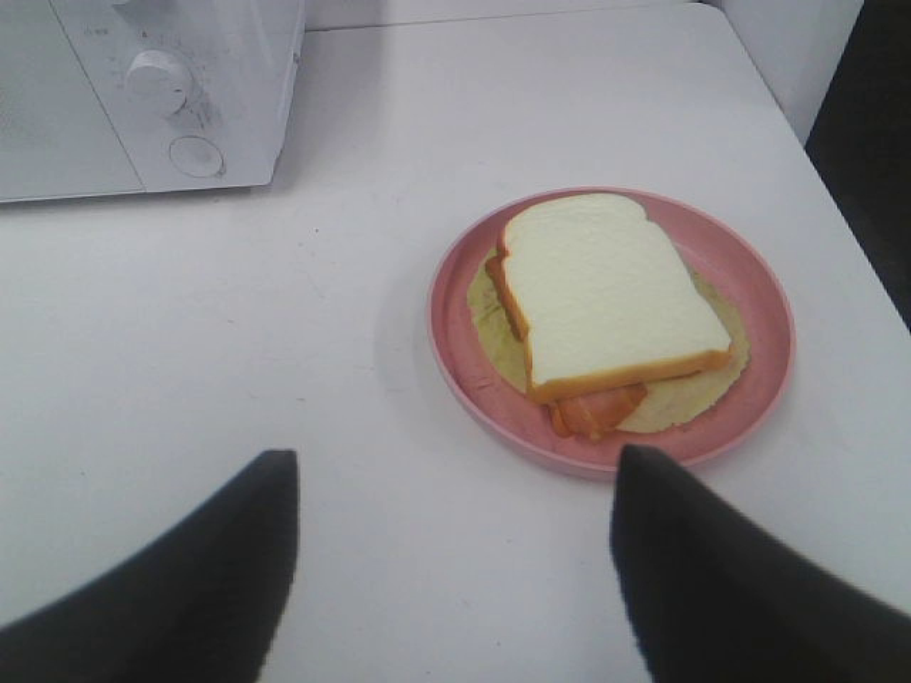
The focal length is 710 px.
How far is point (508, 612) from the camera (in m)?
0.341
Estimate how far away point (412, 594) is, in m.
0.348
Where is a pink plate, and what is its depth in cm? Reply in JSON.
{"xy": [709, 248], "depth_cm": 45.6}
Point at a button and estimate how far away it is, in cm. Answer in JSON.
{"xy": [194, 155], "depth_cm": 49.8}
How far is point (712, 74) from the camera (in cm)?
62.0
